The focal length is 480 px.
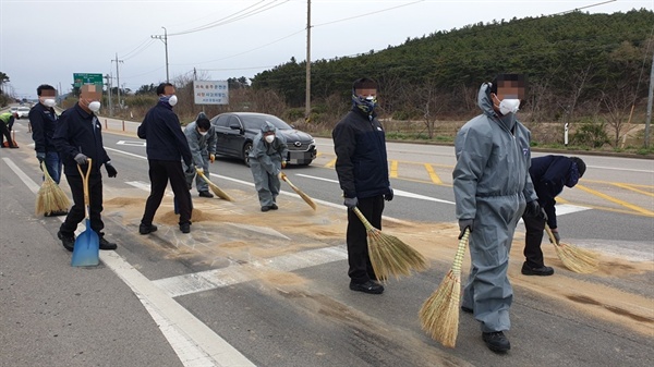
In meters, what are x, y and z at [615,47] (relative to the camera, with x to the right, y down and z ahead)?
(24.71, -11.68, 41.16)

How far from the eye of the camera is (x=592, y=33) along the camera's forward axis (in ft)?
154

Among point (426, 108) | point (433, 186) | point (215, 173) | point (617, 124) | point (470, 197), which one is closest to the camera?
point (470, 197)

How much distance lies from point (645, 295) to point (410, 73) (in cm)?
5240

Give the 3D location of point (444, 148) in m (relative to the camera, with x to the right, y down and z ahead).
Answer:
(4.95, -1.47, 20.28)

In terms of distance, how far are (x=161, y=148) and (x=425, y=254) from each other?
3.44 metres

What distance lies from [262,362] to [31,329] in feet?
6.01

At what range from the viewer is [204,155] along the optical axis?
905cm

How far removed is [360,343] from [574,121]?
24.7 m

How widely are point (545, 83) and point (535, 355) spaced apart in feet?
122

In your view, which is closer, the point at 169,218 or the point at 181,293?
the point at 181,293

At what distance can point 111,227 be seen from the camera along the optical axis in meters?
6.71

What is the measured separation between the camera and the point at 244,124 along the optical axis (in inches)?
572

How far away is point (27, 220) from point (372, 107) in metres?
5.78

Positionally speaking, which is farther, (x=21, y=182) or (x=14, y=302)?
(x=21, y=182)

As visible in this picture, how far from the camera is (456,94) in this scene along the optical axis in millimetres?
45688

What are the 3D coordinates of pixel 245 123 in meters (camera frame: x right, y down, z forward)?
(-2.47, -1.82, 14.58)

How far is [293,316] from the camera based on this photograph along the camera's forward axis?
3.79 m

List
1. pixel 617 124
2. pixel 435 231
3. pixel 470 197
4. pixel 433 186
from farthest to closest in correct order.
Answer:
pixel 617 124 > pixel 433 186 > pixel 435 231 > pixel 470 197

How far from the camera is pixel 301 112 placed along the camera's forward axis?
4747 cm

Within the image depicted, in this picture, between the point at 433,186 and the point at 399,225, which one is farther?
the point at 433,186

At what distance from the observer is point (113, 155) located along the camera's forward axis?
17.5m

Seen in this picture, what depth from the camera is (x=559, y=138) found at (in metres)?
20.6
